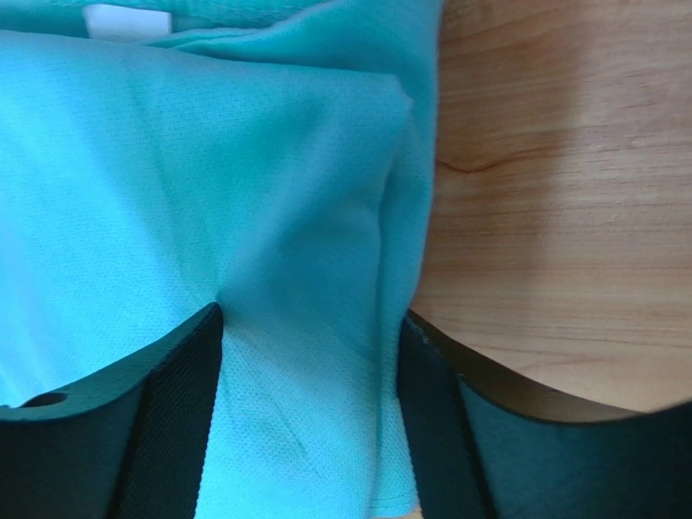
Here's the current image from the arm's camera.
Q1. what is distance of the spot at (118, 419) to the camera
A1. Seen from the camera, the spot at (118, 419) lies at a depth of 68 mm.

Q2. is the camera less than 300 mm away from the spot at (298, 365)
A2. Yep

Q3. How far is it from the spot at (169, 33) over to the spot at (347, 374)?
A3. Measured in 3D, the distance from the spot at (169, 33) to the spot at (347, 374) is 109 mm.

